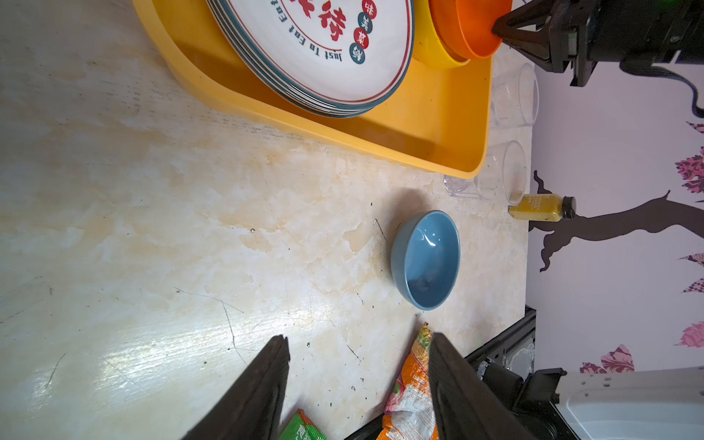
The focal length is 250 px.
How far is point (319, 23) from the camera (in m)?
0.21
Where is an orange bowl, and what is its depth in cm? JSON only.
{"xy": [458, 20], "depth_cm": 23.7}
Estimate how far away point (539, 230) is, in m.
0.67
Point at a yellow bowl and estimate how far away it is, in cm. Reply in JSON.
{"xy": [431, 52], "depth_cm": 27.7}
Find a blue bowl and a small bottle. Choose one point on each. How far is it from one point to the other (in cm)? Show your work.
Blue bowl: at (426, 243), depth ≈ 35.1 cm
Small bottle: at (539, 206), depth ≈ 50.5 cm
Offset across the image ≈ 28.1 cm
Depth offset = 50.5 - 35.1 = 15.4 cm
Distance = √(offset across the image² + depth offset²) = √(28.1² + 15.4²) = 32.0 cm
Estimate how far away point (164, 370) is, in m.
0.18
